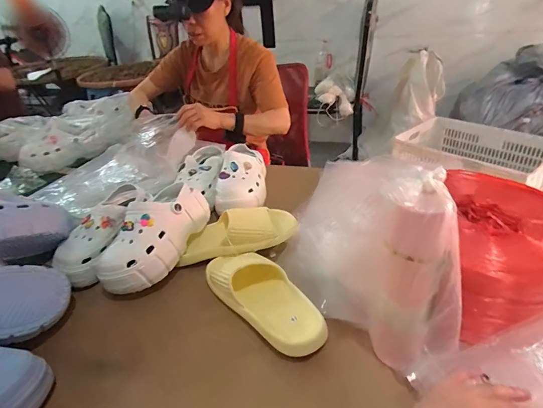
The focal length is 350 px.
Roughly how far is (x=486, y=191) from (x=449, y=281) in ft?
0.897

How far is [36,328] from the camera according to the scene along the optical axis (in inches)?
20.75

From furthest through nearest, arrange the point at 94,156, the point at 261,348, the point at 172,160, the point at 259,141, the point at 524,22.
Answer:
1. the point at 524,22
2. the point at 259,141
3. the point at 94,156
4. the point at 172,160
5. the point at 261,348

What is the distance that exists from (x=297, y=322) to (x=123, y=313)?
0.291 meters

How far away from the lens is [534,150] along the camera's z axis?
5.256 feet

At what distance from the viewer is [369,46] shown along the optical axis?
75.89 inches

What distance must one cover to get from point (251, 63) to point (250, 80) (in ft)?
0.154

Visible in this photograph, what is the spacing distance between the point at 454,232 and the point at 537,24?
7.511 feet

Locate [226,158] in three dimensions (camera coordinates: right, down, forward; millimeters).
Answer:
(-107, -108, 830)

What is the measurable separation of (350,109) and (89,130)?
1479 mm

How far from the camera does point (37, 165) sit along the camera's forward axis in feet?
3.500

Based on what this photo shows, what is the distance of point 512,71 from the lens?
1785 mm

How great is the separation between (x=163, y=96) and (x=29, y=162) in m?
0.449

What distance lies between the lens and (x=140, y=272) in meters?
0.585

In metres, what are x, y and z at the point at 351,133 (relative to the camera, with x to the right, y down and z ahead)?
(0.503, -0.446, 2.224)

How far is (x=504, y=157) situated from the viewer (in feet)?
5.553

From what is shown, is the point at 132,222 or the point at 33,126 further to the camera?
the point at 33,126

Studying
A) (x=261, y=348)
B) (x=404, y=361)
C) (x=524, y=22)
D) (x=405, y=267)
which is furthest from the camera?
(x=524, y=22)

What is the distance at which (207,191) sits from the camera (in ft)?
2.657

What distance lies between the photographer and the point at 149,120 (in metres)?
1.000

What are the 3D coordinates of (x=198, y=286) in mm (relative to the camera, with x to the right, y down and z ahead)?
(-123, 138, 592)

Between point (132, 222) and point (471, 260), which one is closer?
point (471, 260)

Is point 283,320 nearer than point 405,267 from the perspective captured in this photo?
No
